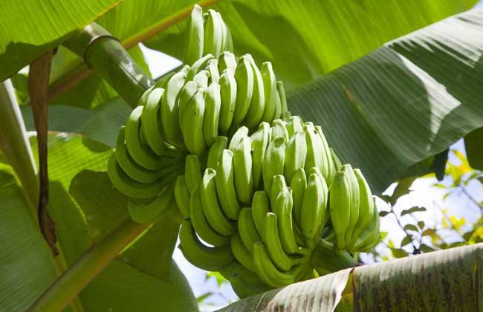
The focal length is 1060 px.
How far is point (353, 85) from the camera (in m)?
2.420
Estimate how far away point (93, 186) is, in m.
2.405
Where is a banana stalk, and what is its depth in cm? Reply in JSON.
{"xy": [110, 62], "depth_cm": 212.9}
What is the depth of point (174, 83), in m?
1.973
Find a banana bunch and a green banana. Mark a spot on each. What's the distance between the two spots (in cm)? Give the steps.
Banana bunch: at (241, 170), depth ≈ 182.0 cm
Green banana: at (353, 201), depth ≈ 178.0 cm
Offset in the image plane ≈ 19.4 cm
Depth offset = 182.0 − 178.0 = 4.0 cm
Straight-line distance = √(offset in the image plane² + depth offset²) = √(19.4² + 4.0²) = 19.8 cm
